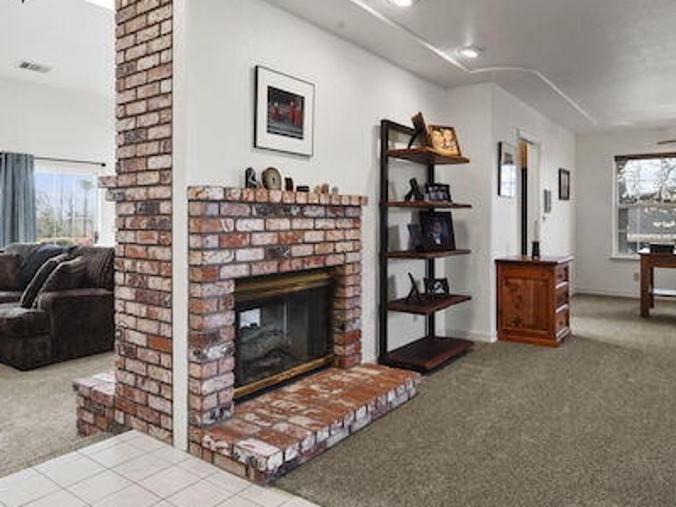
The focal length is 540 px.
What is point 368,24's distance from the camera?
3.29 metres

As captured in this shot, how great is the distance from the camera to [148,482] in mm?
2216

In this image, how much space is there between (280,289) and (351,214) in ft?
2.48

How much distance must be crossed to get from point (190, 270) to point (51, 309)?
2.24 meters

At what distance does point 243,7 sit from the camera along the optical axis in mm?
2736

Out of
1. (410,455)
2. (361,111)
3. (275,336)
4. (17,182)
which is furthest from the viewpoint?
(17,182)

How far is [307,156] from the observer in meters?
3.24

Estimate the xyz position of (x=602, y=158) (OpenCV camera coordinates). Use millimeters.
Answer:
(3846, -1390, 7780)

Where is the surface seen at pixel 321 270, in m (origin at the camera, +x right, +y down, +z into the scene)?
(-0.10, 0.10, 3.30)

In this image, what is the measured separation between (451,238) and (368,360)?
1.34 m

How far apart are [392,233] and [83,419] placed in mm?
2459

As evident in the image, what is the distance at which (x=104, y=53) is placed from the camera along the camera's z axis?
18.4ft

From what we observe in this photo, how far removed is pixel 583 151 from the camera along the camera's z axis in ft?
26.0

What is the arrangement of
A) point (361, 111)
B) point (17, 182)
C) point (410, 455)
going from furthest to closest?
1. point (17, 182)
2. point (361, 111)
3. point (410, 455)

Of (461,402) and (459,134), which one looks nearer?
(461,402)

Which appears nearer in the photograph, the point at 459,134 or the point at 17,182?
the point at 459,134

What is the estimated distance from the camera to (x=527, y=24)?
11.3 ft

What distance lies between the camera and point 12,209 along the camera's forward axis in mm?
6122

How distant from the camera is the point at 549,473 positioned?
238 cm

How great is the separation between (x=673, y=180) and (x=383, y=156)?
220 inches

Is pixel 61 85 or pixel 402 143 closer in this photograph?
pixel 402 143

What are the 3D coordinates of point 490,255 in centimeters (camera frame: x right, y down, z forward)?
(138, 1, 486)

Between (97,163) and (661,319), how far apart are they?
7105 mm
